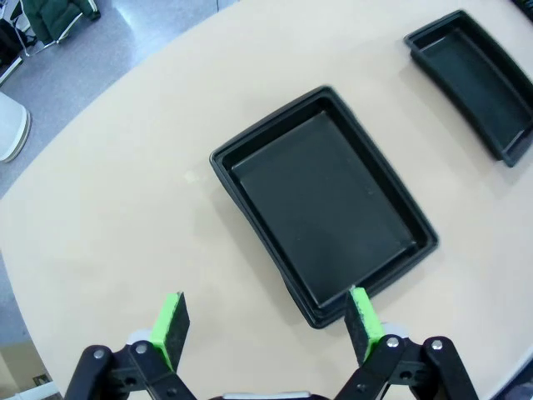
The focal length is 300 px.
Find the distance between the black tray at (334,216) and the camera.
28.3cm
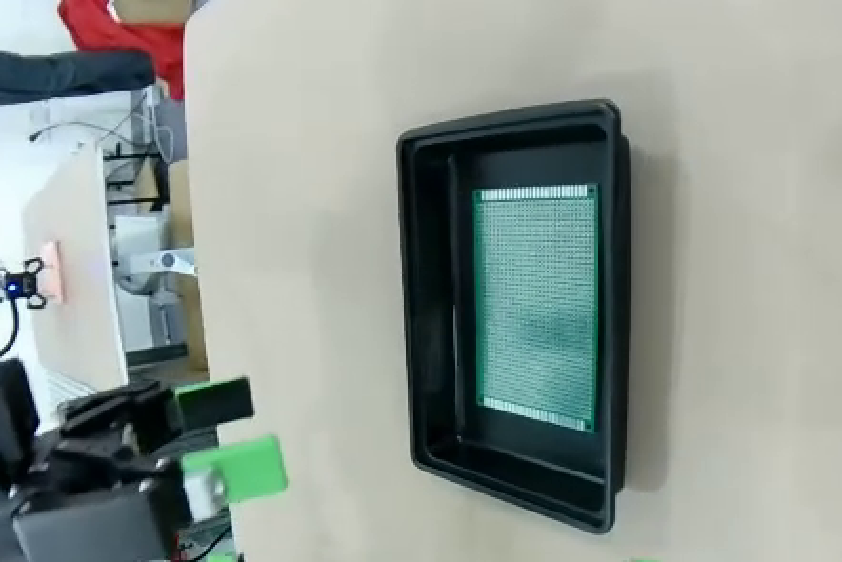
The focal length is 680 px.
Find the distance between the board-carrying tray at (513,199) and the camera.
33.8cm
